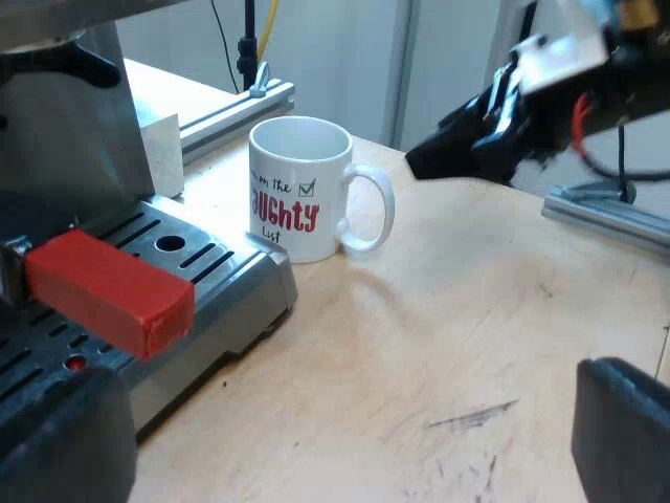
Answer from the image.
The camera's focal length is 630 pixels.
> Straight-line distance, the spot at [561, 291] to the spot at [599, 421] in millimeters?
Roughly 432 mm
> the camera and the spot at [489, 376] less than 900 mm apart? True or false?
True
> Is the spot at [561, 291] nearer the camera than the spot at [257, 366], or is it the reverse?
The spot at [257, 366]
